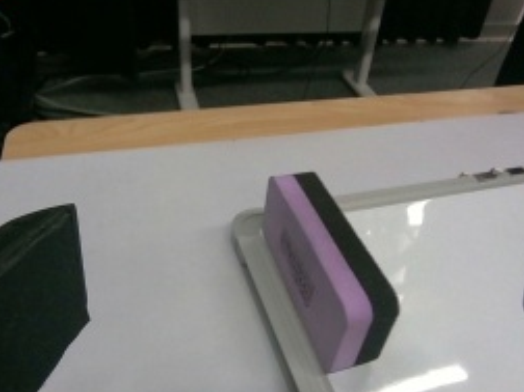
> From this vantage point, how far off is the purple-and-black eraser at (331, 268) in mm?
213 millimeters.
> How far away does the surface at (460, 139) sit from the point where this was shot in mm?
437 millimeters.
> nearer the camera? the surface at (279, 206) or the surface at (404, 30)
The surface at (279, 206).
> Tell which is farther away: the surface at (454, 74) or the surface at (134, 134).
The surface at (454, 74).
